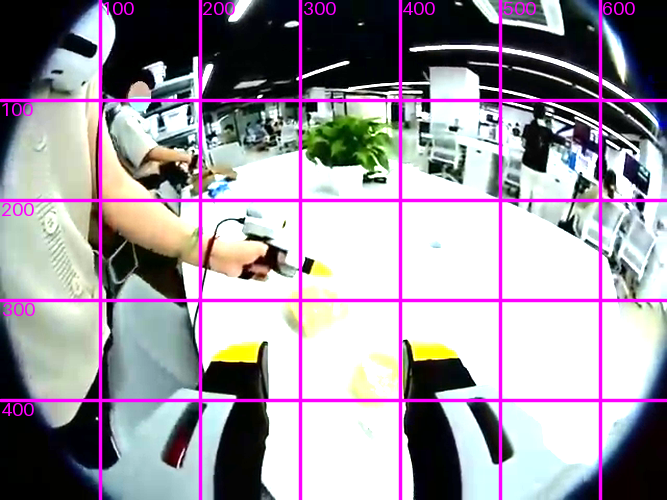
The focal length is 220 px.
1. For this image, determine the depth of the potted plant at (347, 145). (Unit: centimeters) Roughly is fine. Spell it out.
seventy-two centimetres
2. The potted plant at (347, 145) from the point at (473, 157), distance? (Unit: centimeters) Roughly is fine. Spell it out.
two hundred sixty-seven centimetres
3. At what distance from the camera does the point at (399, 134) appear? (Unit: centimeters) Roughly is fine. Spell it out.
four hundred seventy-four centimetres
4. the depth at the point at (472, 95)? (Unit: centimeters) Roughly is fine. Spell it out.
three hundred thirty-seven centimetres
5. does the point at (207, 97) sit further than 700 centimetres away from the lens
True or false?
false
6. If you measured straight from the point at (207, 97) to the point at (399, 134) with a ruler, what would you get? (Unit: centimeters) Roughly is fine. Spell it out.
five hundred five centimetres
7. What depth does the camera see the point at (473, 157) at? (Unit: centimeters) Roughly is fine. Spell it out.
two hundred forty-two centimetres
